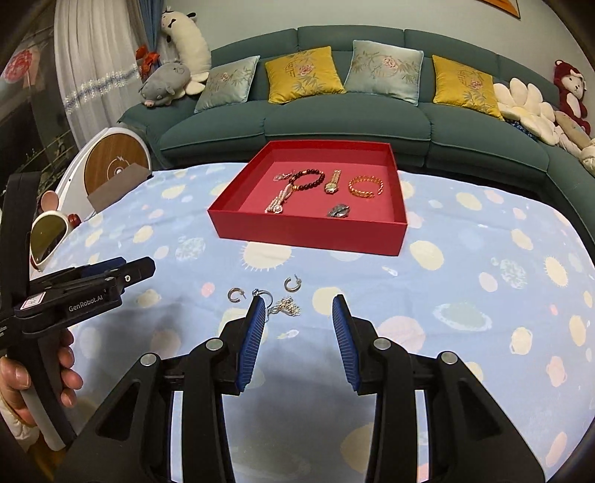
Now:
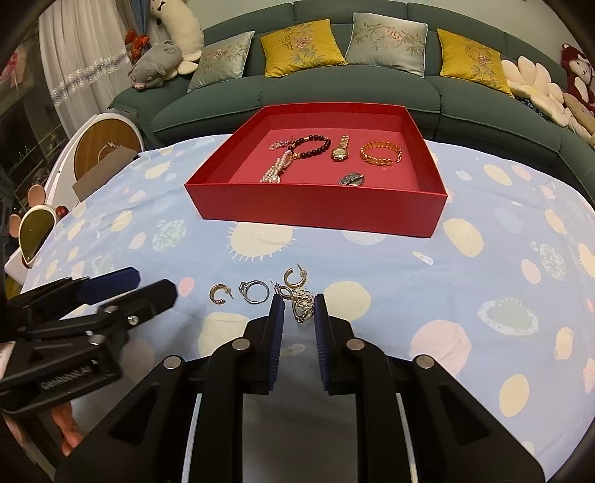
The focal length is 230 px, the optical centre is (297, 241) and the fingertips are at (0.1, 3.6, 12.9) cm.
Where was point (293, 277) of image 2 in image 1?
[290, 284]
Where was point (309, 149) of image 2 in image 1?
[307, 182]
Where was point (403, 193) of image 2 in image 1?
[376, 223]
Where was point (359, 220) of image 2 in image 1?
[342, 242]
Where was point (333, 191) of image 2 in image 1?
[322, 222]
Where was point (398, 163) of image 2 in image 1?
[379, 195]
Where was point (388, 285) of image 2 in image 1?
[360, 290]
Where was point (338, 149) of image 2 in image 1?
[330, 183]
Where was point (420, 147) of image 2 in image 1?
[397, 182]
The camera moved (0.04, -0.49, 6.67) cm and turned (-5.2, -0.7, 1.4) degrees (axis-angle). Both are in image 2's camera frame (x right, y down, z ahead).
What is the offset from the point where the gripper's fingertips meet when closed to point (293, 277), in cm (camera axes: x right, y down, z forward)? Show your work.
Same point in image 1: (290, 284)
Lens distortion: small
Without the rotation = (290, 284) rotated by (5.2, 0.7, -1.4) degrees = (294, 263)
Parallax in y = 263 - 277 = -14 px
Pixels from centre = 263 - 241 = 22 px
Depth = (focal length * move down - pixels from centre * move ahead) / parallax = (230 * (-0.49) - 22 * 6.67) / (-14) = (-112.7 - 146.74) / (-14) = -259.44 / (-14) = 18.5 cm
Right of the camera = (x - centre x) * depth / focal length = (293 - 297) * 18.5 / 230 = -0.3 cm
Down from the camera = (y - centre y) * depth / focal length = (277 - 241) * 18.5 / 230 = 2.9 cm
From the fingertips = (right, down, depth) - fingertips = (-0.3, 2.9, 18.5) - (0.1, 3.6, 12.9) = (-0.4, -0.7, 5.6) cm
Between the fingers? no
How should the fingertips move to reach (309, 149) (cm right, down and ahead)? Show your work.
Same point in image 1: (307, 182)
Lens distortion: too large to triangulate
Estimated depth: about 31.1 cm
Right of the camera: about 1.7 cm
Down from the camera: about -13.2 cm
From the fingertips = (right, down, depth) - fingertips = (1.7, -13.2, 31.1) - (0.1, 3.6, 12.9) = (1.6, -16.8, 18.2) cm
Between the fingers? no
